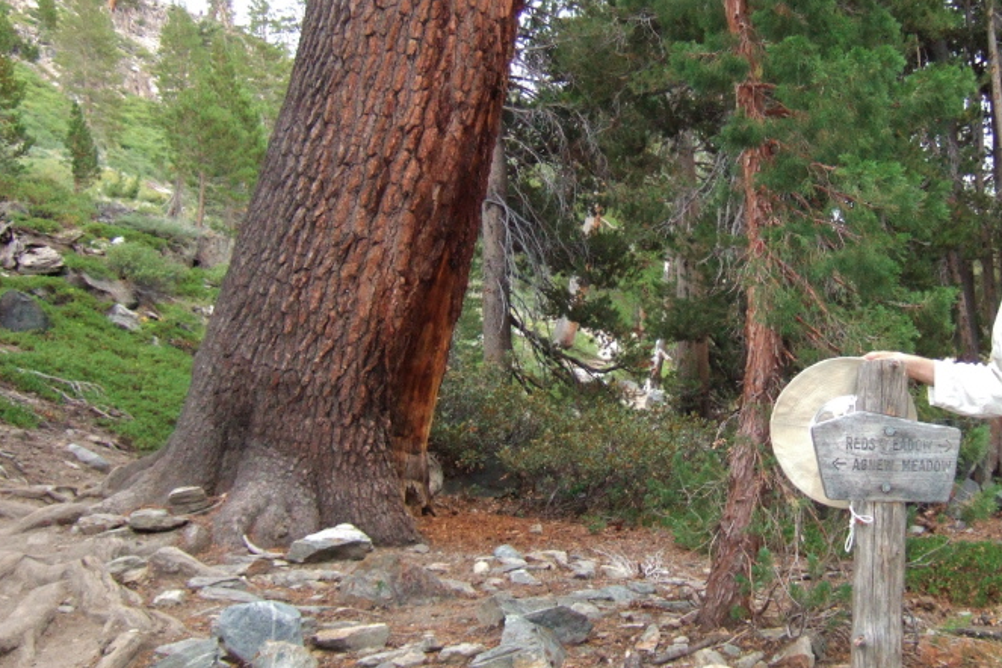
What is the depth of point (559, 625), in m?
5.086
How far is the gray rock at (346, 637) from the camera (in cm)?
476.6
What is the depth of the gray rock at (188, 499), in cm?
638.3
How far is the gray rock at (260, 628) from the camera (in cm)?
452.0
